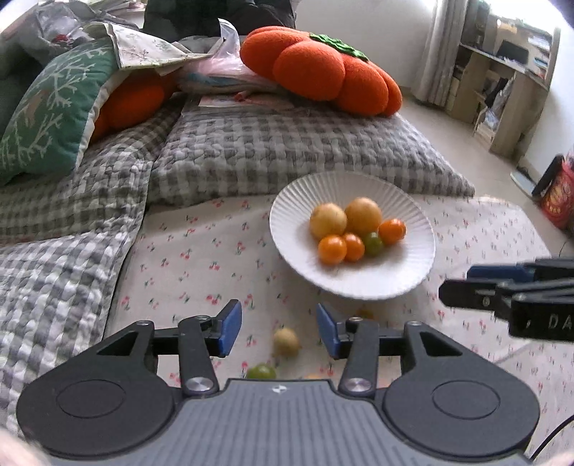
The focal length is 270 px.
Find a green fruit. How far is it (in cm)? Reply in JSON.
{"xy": [261, 371], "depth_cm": 22.3}
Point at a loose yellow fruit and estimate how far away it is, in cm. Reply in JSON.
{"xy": [286, 342], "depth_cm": 24.5}
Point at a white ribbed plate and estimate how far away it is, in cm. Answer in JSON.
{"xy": [401, 283], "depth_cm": 26.5}
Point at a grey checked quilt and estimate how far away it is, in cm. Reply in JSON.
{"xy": [269, 154], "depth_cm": 38.3}
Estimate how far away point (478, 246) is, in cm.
35.8
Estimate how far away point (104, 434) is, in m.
0.035
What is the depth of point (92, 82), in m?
0.304
